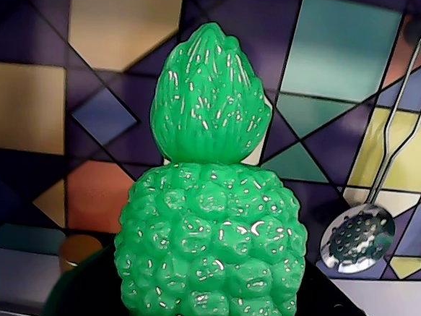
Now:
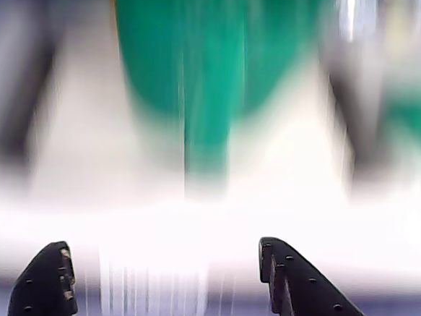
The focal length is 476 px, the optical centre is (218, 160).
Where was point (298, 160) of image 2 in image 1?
out of view
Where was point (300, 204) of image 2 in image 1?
out of view
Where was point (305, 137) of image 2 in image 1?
out of view
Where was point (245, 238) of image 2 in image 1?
out of view
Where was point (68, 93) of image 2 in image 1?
out of view
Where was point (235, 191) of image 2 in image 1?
out of view
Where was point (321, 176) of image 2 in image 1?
out of view
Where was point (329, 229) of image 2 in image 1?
out of view
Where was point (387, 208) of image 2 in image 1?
out of view
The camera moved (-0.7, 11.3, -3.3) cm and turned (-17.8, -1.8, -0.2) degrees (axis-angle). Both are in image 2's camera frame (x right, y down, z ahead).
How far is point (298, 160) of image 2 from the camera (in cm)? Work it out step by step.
Same point in image 1: out of view, so can't triangulate
Depth by eye ≈ 34.9 cm
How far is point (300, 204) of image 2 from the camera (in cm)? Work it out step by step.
Same point in image 1: out of view, so can't triangulate
Depth by eye ≈ 34.1 cm
